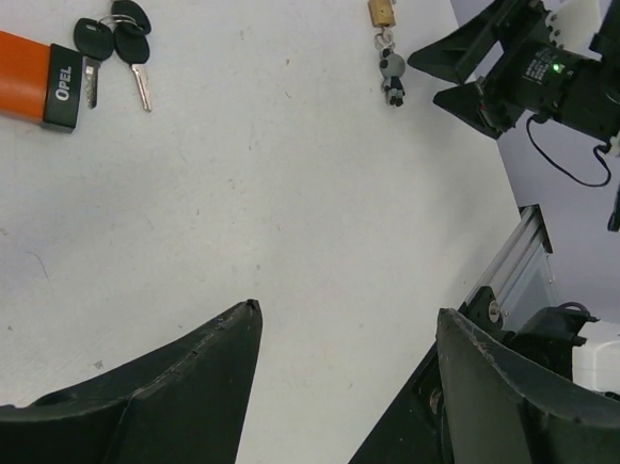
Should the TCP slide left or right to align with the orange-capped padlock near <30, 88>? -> For the orange-capped padlock near <30, 88>, it's left.
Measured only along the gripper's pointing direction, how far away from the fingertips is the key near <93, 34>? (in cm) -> Roughly 21 cm.
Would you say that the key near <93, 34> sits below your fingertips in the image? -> No.
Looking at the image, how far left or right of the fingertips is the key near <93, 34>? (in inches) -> Should be 7 in to the left.
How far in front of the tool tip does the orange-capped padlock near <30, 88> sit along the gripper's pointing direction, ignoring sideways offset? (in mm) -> It's 145 mm.
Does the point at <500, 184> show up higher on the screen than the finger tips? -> Yes.
